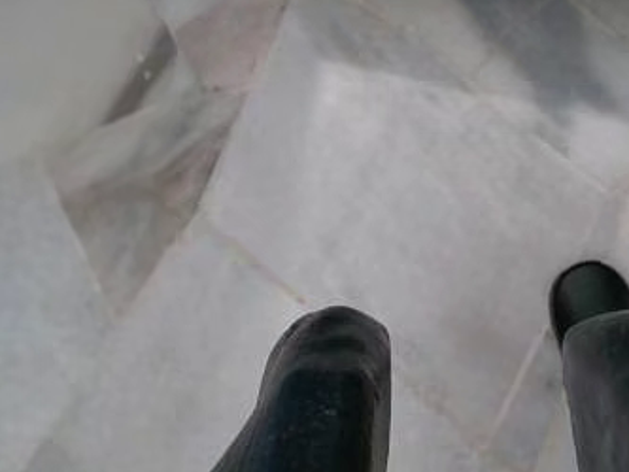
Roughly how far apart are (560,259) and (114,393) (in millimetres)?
411

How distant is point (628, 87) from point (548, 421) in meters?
0.28

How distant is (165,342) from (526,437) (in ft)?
1.07

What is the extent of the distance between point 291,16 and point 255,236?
191mm

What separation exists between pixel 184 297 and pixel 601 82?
0.40m

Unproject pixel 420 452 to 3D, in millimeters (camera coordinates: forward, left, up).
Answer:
(628, -88, -182)

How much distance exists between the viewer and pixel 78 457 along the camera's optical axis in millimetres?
716

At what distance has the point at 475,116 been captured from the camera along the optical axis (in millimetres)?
628

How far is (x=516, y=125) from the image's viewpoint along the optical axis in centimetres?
61.9

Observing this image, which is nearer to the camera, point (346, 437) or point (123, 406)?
point (346, 437)

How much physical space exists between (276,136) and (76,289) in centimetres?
23.0

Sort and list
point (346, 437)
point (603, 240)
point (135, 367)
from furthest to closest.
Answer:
point (135, 367)
point (603, 240)
point (346, 437)

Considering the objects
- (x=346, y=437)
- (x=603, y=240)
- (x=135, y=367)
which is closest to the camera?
(x=346, y=437)

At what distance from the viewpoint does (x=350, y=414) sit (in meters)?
0.07

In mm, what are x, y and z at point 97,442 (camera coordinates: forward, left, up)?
(711, 195, -188)

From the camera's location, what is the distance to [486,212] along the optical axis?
0.62 m

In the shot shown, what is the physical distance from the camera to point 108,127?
2.361 ft

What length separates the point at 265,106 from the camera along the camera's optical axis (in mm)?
679

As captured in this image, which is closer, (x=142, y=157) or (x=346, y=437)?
(x=346, y=437)

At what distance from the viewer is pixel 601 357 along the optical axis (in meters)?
0.08

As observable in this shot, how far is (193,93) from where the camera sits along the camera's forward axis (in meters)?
0.70

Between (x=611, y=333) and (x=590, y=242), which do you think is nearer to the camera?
(x=611, y=333)

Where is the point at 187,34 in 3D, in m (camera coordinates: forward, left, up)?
(0.701, 0.107, 0.174)
